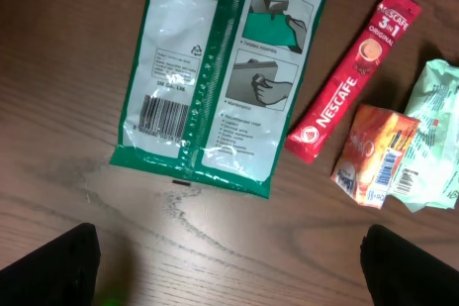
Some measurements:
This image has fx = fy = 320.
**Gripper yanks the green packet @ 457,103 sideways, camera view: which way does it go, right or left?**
left

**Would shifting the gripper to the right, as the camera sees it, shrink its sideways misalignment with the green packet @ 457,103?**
yes

